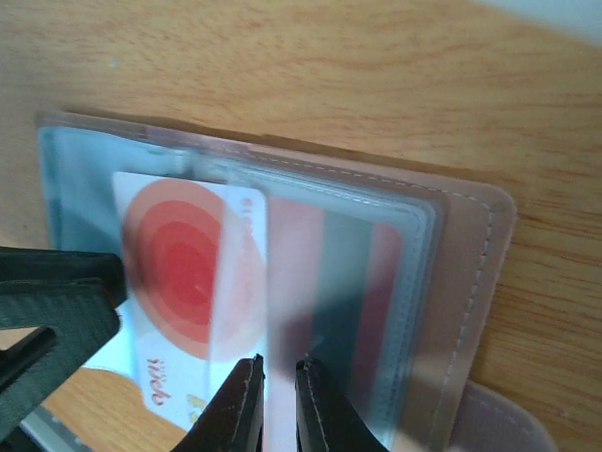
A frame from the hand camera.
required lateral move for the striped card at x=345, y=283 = right
